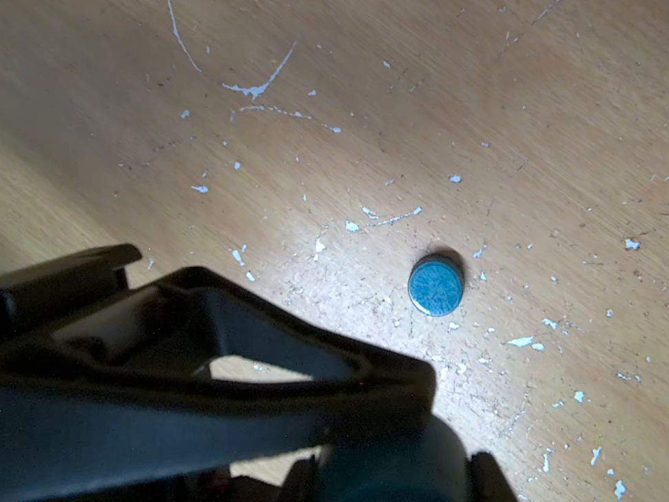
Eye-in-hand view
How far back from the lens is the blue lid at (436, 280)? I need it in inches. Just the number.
10.7
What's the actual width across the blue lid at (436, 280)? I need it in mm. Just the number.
31
